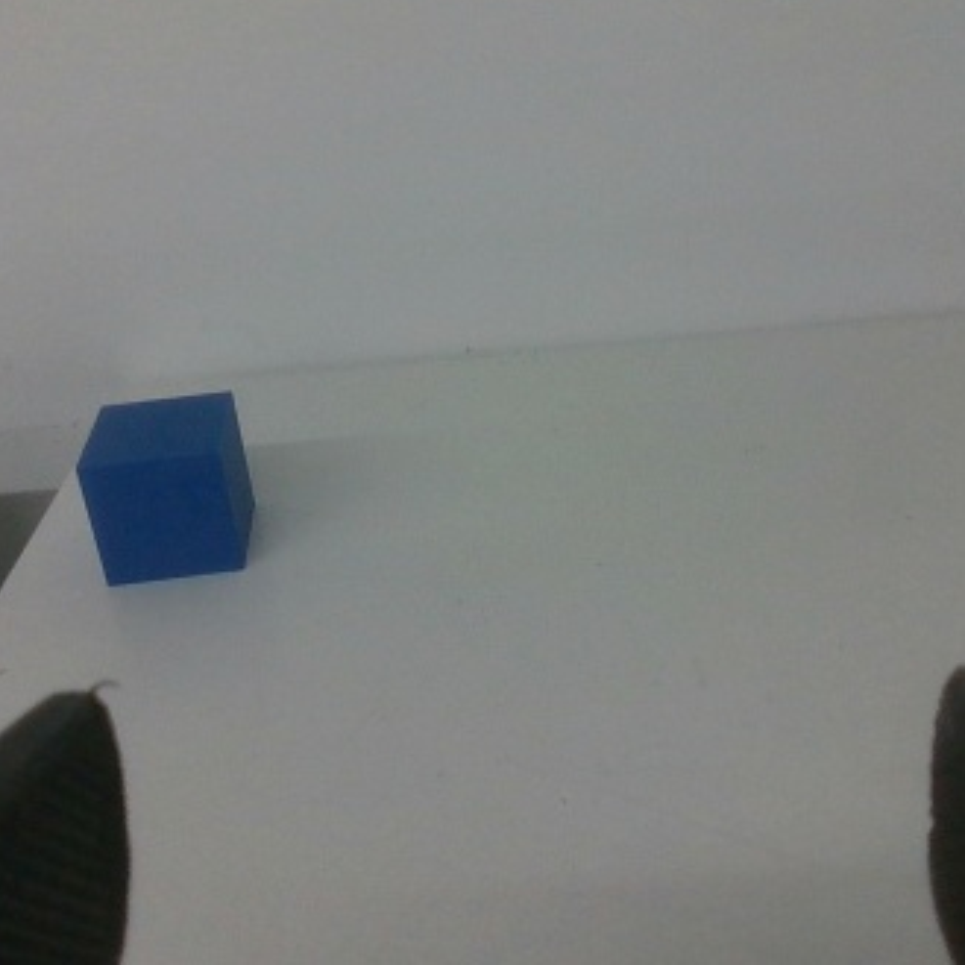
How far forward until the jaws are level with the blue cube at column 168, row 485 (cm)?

around 33.0 centimeters

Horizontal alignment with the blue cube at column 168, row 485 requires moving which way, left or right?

left

